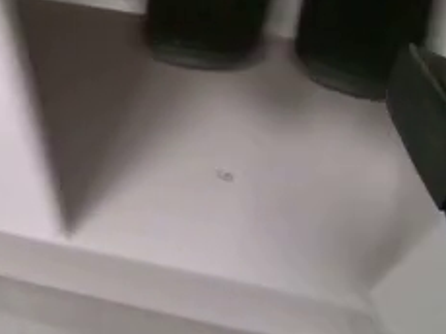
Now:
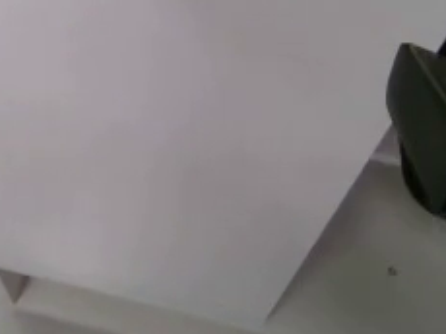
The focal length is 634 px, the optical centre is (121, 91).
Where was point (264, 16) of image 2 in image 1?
out of view
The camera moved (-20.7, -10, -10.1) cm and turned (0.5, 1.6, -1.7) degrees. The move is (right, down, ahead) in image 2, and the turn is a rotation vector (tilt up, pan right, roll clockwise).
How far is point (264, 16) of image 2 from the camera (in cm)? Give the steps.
Match in image 1: out of view, so can't triangulate
Estimated depth ≈ 30.2 cm
